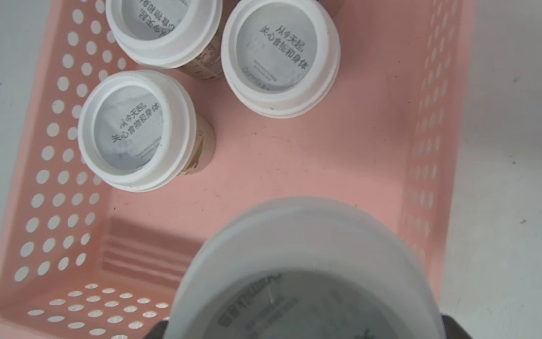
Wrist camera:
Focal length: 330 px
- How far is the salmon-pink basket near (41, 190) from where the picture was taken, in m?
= 0.230
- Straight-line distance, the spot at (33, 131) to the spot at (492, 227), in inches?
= 12.6
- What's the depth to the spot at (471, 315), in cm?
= 24.0
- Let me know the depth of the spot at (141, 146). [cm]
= 20.0
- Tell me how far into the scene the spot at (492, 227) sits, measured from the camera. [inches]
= 9.4
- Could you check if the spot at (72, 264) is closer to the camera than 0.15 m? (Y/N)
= N.
